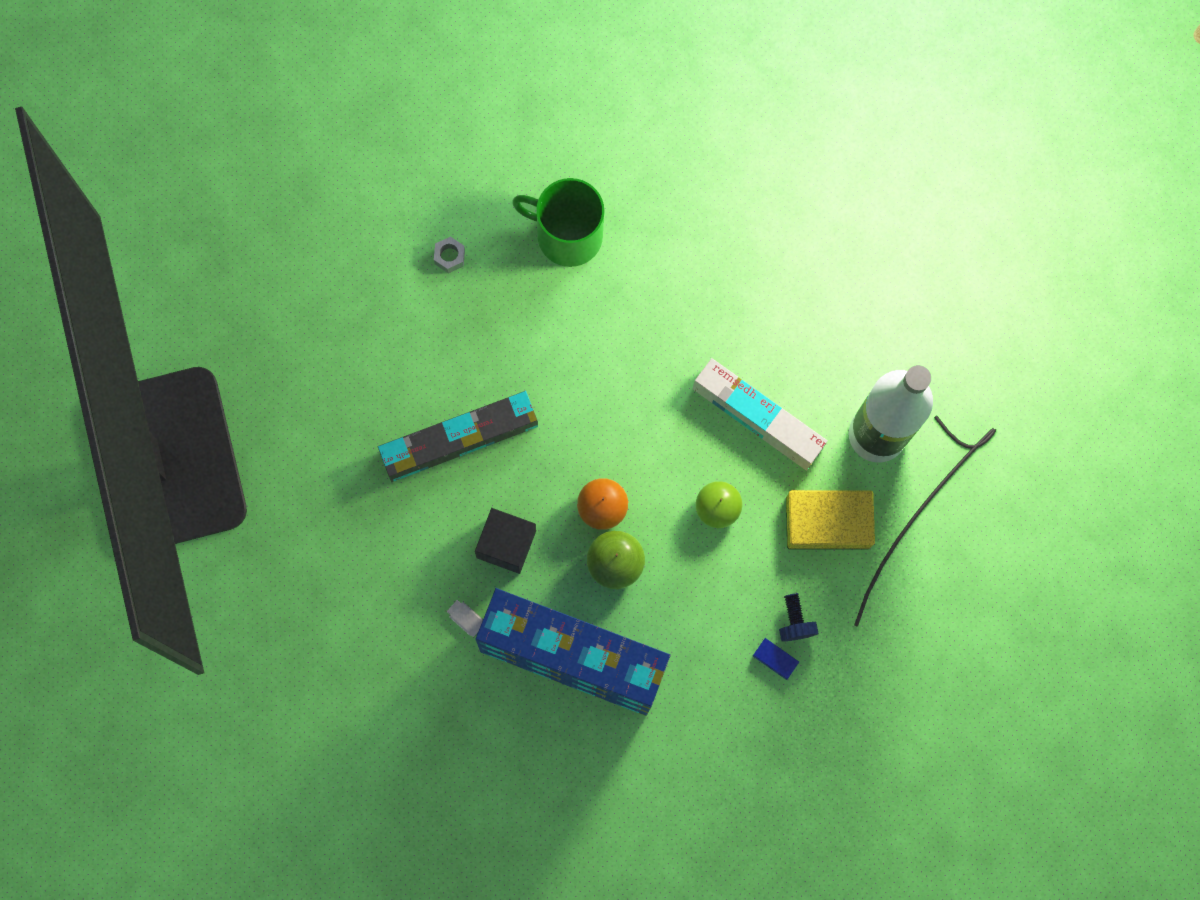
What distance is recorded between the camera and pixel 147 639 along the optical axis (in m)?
2.039

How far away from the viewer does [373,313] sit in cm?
258.1

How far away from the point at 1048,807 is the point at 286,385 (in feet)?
3.643

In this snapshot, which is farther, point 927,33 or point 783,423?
point 927,33

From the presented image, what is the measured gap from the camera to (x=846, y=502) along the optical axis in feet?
8.205

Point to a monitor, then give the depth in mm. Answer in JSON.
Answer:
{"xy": [120, 425], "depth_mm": 2213}

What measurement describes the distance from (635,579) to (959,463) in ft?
1.483

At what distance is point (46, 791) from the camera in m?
2.445

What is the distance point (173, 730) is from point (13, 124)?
0.841 metres

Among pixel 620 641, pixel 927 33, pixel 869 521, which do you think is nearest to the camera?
pixel 620 641

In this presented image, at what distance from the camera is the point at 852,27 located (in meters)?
2.677

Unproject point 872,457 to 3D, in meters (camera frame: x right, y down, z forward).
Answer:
(0.351, 0.010, 2.529)

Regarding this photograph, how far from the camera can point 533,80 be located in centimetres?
265.3

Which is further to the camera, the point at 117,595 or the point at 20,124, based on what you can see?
the point at 117,595

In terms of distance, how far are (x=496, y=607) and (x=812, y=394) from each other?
52.6cm

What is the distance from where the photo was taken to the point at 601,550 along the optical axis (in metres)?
2.457

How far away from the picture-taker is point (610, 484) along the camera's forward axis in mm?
2486

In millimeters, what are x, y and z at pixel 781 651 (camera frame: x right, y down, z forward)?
(229, 255, 2484)

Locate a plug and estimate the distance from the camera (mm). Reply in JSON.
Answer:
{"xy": [465, 618], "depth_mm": 2490}
